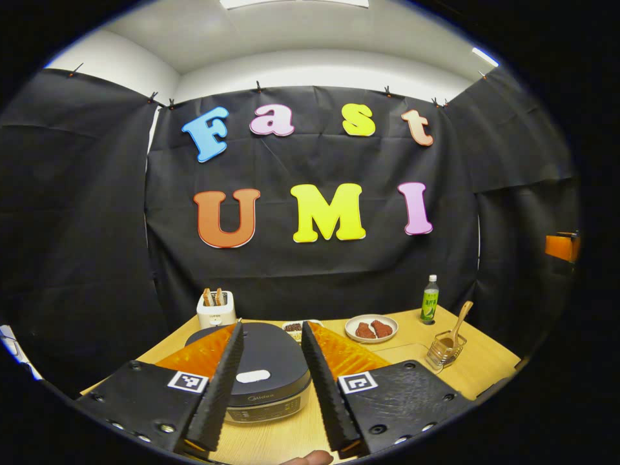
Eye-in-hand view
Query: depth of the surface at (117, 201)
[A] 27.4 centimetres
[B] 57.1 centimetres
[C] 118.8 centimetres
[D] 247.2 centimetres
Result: B
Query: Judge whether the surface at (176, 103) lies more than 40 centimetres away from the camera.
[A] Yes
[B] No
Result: A
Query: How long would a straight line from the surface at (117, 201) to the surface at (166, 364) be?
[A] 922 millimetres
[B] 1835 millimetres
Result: A
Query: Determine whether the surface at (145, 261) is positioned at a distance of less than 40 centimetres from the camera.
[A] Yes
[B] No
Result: B
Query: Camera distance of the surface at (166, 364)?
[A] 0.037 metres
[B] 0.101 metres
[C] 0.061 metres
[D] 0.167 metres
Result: C
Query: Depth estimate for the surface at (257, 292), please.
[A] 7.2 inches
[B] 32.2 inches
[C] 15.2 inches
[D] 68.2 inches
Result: B
